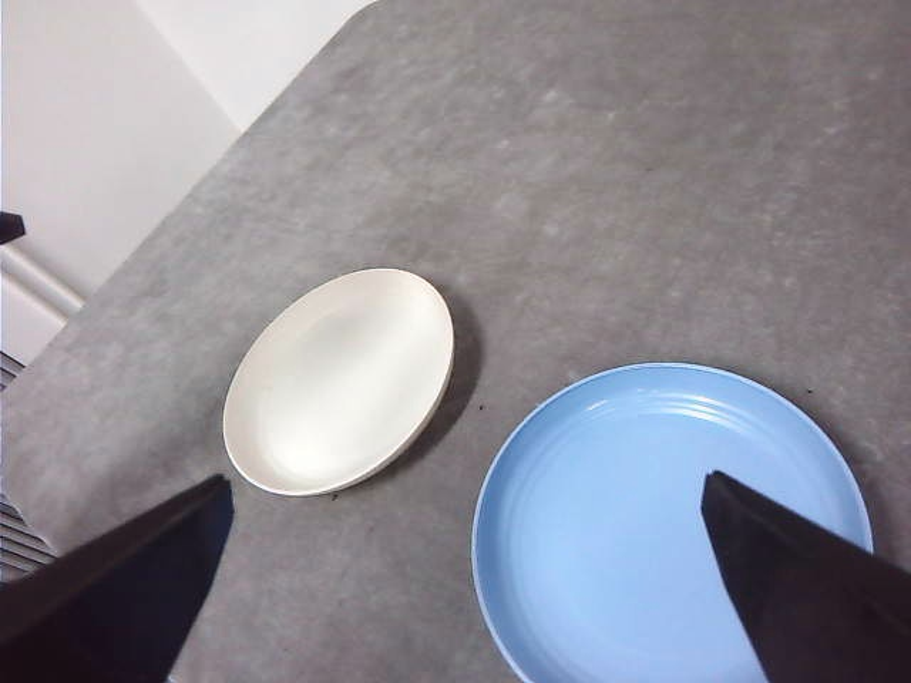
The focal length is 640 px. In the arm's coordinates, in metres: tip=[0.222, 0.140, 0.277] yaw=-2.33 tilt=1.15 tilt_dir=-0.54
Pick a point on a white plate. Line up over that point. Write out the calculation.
White plate: at (343, 377)
Going straight down, the gripper lands: below the picture
Offset right in the picture ≈ -0.214 m
Offset up in the picture ≈ 0.257 m
Picture right, in the arm's axes = (cos(yaw), sin(yaw)) = (cos(-2.33), sin(-2.33)) = (-0.688, -0.725)
Picture up, in the arm's axes = (-sin(yaw), cos(yaw)) = (0.725, -0.688)
Move = offset right × picture right + offset up × picture up = -0.214 × (-0.688, -0.725) + 0.257 × (0.725, -0.688) = (0.334, -0.022) m
Goal = tip + move = (0.222, 0.140) + (0.334, -0.022) = (0.556, 0.118) m
Distance to move = √(0.334² + (-0.022)²) = 0.335 m
Lined up already (within 0.02 m)? 0.335 ≥ 0.02, so no
